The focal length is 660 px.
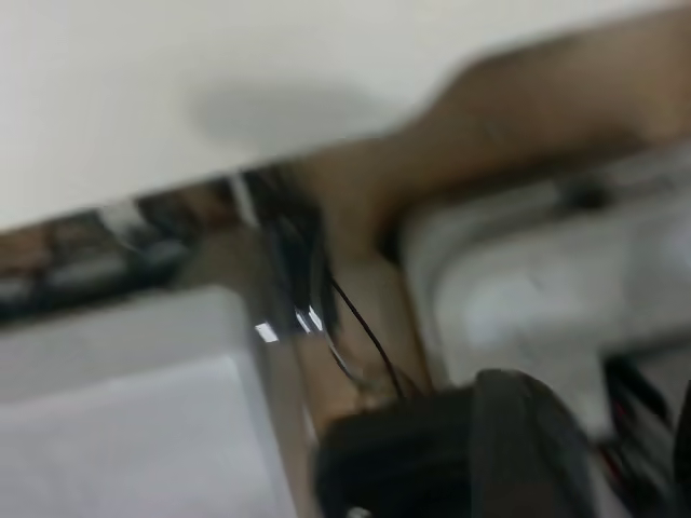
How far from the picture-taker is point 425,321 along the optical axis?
1.542 ft

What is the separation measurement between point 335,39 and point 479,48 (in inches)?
3.21

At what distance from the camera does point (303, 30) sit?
0.362 meters

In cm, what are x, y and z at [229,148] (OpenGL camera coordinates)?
(-7.0, 6.8, -37.7)

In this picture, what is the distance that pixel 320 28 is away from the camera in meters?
0.363

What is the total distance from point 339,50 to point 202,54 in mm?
75

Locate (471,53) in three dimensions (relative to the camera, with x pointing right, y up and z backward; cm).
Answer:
(6.7, 12.0, -37.4)

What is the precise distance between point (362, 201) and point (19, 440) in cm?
27.8

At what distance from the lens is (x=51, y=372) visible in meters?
0.373

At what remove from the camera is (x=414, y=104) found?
379mm

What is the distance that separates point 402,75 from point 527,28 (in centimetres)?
7.4

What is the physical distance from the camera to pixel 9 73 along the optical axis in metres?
0.357

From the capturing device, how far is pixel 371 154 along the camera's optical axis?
49.9 cm

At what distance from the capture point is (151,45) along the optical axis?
358 mm

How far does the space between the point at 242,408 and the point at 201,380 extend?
0.028 m

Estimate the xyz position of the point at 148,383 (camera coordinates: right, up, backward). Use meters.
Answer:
(-0.110, -0.063, -0.360)

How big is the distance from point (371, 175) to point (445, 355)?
14.9cm

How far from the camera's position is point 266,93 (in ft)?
1.215
